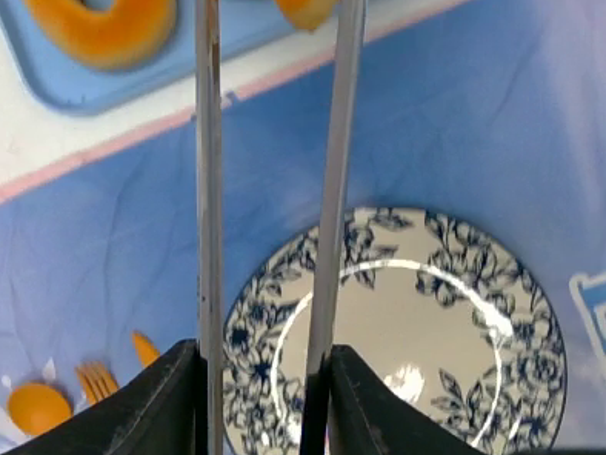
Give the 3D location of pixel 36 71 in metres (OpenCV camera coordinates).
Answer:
(-0.171, -0.099, 0.389)

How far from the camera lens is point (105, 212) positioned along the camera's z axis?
1.278 feet

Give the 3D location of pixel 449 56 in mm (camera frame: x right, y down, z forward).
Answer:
(91, -105, 384)

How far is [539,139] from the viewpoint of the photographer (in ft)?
1.257

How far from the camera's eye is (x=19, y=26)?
0.388 meters

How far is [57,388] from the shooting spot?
39.0cm

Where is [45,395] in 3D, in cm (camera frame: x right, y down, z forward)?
(-17.0, 11.1, 38.2)

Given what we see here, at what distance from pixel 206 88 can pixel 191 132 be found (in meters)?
0.029

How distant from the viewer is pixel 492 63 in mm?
384

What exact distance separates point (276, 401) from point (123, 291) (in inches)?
4.84

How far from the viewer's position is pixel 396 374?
381mm

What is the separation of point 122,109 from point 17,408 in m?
0.208

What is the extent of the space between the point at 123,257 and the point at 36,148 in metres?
0.091

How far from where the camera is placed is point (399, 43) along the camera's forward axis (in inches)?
15.16

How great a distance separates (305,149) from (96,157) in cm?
13.5

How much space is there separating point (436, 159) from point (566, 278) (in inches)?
4.45

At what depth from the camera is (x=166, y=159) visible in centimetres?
38.8

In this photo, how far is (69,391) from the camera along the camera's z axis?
39.0 centimetres
